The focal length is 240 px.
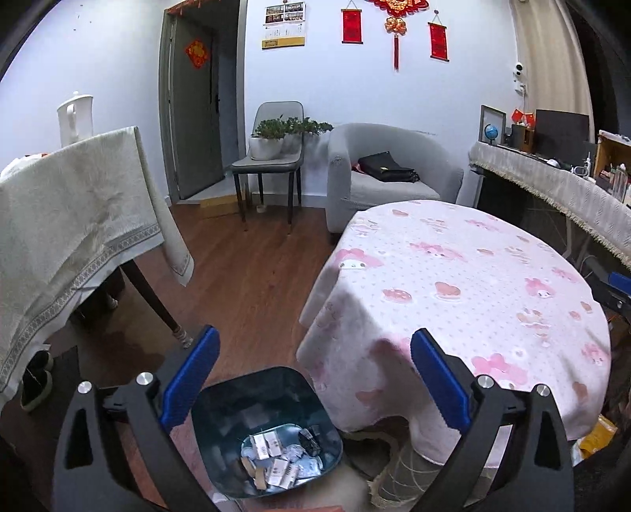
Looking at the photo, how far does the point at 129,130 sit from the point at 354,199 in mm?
983

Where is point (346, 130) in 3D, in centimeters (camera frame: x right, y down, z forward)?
(19.7, -78.4, 129.4)

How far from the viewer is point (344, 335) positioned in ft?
0.83

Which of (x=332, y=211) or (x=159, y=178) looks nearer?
(x=332, y=211)

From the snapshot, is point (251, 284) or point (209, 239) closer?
point (251, 284)

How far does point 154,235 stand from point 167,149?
6.278ft

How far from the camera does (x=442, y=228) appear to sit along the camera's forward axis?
37.0cm

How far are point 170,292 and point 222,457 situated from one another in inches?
32.01

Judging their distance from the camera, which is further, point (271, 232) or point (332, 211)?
point (271, 232)

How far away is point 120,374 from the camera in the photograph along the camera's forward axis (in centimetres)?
59.2

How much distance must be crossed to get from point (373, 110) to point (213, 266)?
1.43 metres

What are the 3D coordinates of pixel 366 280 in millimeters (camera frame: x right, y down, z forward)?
(56, 20, 251)

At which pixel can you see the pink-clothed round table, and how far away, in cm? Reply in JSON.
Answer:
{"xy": [465, 283], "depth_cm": 24.4}

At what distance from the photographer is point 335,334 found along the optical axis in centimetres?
27.7

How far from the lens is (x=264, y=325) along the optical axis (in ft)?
2.82

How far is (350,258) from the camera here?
0.932 feet

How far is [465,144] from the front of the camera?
1.38m

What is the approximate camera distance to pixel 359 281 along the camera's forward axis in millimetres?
249
